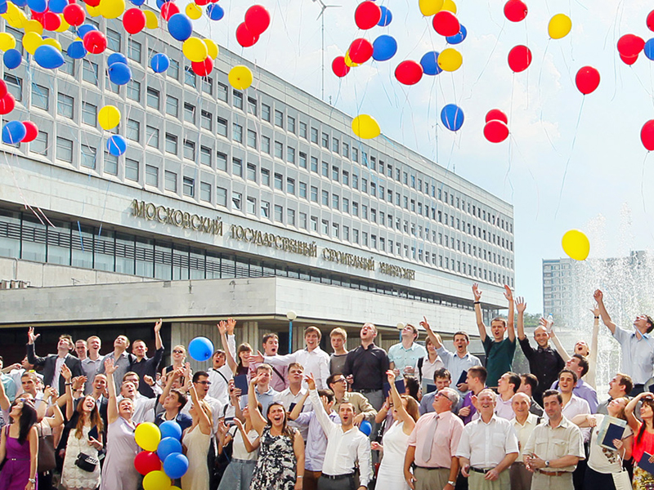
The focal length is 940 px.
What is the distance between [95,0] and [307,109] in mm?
61140

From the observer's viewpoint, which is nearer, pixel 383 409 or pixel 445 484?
pixel 445 484

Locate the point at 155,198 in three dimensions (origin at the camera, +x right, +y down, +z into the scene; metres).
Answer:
(-9.76, -2.66, 56.52)

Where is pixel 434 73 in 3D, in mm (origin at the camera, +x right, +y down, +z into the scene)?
(1355, -2146, 11751)

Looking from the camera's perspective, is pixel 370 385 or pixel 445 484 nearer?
pixel 445 484

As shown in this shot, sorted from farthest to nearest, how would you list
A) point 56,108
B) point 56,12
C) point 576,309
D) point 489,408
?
point 56,108
point 576,309
point 56,12
point 489,408

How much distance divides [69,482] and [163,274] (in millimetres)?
45819

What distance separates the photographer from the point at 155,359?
1325cm

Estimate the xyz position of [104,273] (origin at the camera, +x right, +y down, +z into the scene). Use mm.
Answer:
(-11636, 1606, 51809)

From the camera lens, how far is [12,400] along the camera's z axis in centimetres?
1110

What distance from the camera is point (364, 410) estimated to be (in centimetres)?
995

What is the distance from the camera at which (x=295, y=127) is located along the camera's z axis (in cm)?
7238

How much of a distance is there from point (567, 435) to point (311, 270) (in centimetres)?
6148

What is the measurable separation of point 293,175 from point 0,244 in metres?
29.2

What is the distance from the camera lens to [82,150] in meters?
51.5

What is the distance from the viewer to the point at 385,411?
1032 centimetres

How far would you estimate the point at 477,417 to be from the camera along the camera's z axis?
8.79 m

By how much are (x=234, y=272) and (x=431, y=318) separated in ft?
43.3

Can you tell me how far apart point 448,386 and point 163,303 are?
99.2 ft

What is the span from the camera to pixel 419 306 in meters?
51.4

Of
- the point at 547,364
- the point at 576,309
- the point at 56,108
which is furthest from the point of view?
the point at 56,108

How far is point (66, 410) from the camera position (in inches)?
423

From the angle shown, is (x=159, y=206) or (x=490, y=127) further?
(x=159, y=206)
